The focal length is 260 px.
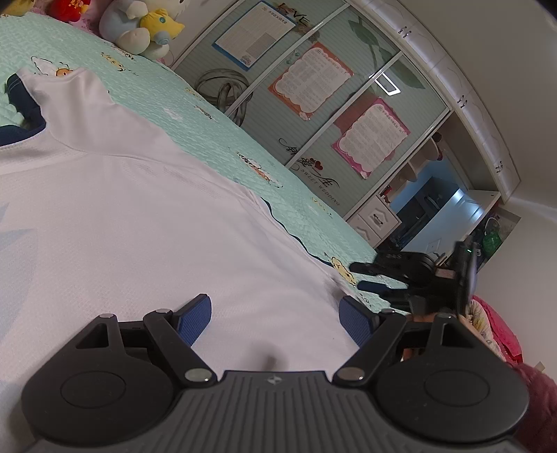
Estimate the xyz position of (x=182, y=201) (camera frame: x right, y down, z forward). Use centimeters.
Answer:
(-7.9, -3.0, 21.4)

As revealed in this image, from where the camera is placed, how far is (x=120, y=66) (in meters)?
0.445

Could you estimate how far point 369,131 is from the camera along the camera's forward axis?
1.980m

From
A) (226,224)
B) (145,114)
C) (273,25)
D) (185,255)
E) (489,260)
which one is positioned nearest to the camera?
(185,255)

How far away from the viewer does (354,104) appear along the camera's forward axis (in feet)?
6.251

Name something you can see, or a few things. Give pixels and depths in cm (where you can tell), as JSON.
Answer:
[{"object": "navy collar", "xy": [35, 116]}, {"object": "bed", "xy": [222, 136]}, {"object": "white shirt", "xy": [115, 223], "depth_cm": 13.2}]

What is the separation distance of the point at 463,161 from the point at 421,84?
1237 millimetres

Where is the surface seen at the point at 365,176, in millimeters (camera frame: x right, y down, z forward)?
(800, -523, 2116)

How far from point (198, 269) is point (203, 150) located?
0.302 metres

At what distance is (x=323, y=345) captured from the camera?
0.679 feet

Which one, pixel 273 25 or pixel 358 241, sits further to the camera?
pixel 273 25

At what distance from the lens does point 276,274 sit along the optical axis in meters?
0.249

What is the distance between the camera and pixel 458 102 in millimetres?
1772

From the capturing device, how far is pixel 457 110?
1803 millimetres

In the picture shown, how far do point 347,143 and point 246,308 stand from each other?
213.1 centimetres

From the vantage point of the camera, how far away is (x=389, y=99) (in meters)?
1.862

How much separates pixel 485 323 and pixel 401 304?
1480 mm

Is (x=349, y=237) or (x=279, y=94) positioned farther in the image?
(x=279, y=94)
